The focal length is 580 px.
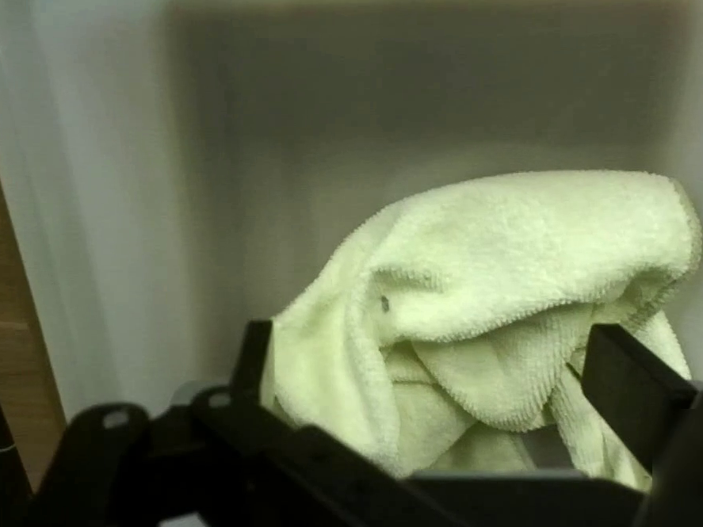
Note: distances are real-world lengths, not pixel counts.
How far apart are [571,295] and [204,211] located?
17.7 centimetres

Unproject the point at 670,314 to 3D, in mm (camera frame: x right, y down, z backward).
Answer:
(131, 21, -248)

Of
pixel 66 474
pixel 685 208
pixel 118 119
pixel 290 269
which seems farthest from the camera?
pixel 290 269

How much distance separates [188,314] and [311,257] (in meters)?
0.076

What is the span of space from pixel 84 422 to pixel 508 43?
0.211 meters

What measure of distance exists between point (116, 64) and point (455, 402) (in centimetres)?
21.0

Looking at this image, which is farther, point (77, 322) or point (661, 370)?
point (77, 322)

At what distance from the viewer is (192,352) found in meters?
0.322

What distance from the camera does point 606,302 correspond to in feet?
0.761

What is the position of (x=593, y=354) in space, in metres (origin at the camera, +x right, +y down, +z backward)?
(0.065, 0.025, -0.160)

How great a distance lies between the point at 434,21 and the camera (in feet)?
0.786

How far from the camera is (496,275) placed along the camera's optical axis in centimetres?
22.7

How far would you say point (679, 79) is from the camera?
23.1 cm

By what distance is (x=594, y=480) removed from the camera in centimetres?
9.9

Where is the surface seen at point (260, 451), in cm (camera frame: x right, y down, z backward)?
(-1.5, 3.0, -9.2)

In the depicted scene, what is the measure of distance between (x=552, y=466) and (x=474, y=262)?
14.9 centimetres

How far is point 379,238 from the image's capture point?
24.9 cm

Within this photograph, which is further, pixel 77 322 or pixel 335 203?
pixel 335 203

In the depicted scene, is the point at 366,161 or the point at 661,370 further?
the point at 366,161

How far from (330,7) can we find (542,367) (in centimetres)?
17.4

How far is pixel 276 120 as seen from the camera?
0.881 feet

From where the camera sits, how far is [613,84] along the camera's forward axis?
23.8cm

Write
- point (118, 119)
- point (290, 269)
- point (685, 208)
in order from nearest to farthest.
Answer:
point (685, 208) < point (118, 119) < point (290, 269)
